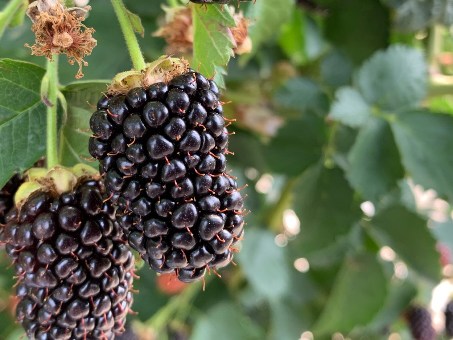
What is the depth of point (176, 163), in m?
0.076
